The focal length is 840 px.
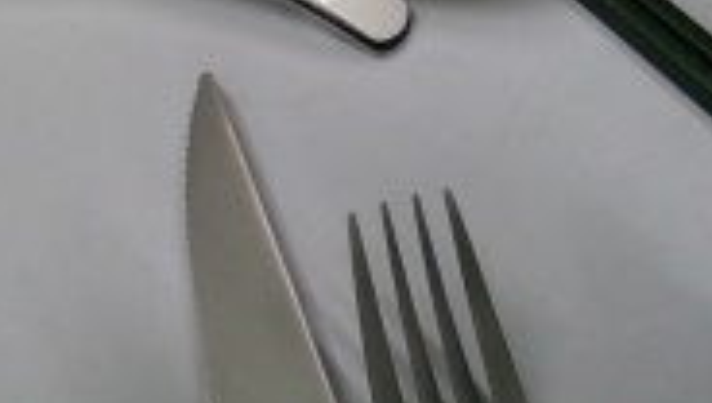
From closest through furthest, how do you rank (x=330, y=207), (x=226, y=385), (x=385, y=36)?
(x=226, y=385) < (x=330, y=207) < (x=385, y=36)

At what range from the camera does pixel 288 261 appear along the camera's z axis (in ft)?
0.52

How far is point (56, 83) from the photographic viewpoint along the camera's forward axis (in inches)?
7.32

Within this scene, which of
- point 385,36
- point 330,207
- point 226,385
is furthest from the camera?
point 385,36

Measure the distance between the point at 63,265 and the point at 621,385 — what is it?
0.10 metres

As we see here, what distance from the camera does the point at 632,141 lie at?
17.3 centimetres

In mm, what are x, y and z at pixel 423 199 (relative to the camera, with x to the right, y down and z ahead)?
(12, -1, 165)

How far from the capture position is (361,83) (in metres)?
0.18

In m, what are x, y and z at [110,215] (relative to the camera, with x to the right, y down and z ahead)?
(-0.049, 0.003, 0.164)

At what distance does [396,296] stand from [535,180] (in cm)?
3.7

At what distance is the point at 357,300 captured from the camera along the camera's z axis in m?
0.15

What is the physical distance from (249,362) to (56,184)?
60 millimetres

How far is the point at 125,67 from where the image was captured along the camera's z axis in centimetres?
18.8

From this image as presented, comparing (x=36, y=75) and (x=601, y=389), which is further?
(x=36, y=75)

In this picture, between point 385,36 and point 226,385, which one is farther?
point 385,36

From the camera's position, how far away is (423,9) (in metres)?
0.20

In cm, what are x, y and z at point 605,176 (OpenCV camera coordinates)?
(4.6, -0.5, 16.8)

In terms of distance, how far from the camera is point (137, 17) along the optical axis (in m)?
0.20

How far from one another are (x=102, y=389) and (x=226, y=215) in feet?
0.13

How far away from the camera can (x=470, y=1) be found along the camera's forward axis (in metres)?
0.20

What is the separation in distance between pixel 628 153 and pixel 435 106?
0.04 metres

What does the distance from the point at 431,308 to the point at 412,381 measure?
0.56 inches
